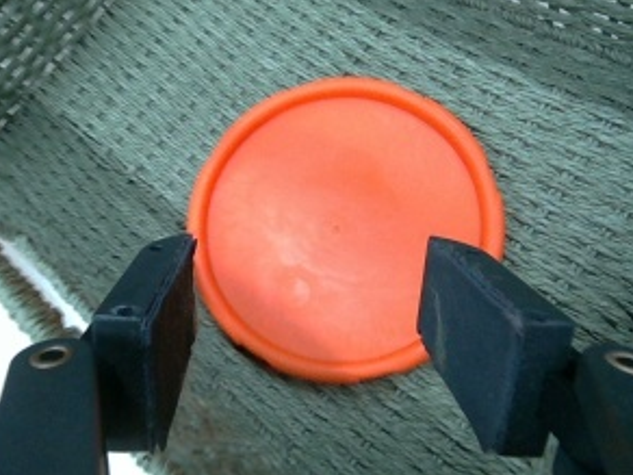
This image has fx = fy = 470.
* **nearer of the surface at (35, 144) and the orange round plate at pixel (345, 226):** the orange round plate at pixel (345, 226)
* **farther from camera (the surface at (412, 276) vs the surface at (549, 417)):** the surface at (412, 276)
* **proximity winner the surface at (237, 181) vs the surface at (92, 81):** the surface at (237, 181)
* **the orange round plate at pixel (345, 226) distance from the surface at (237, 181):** 0.064 m
